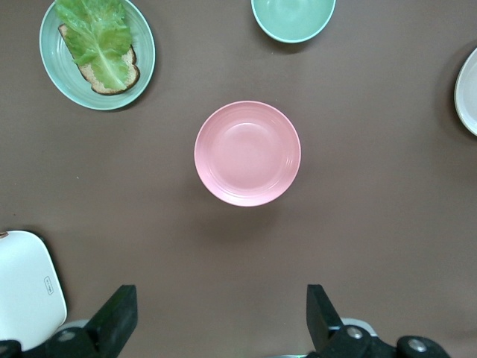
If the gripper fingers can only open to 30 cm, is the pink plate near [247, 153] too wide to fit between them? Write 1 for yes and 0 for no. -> 0
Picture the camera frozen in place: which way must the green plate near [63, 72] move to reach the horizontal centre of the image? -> right
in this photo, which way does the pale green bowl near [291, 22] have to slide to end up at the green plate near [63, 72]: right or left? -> left
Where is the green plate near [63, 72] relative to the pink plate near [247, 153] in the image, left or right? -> left
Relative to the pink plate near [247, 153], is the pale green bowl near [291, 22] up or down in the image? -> up
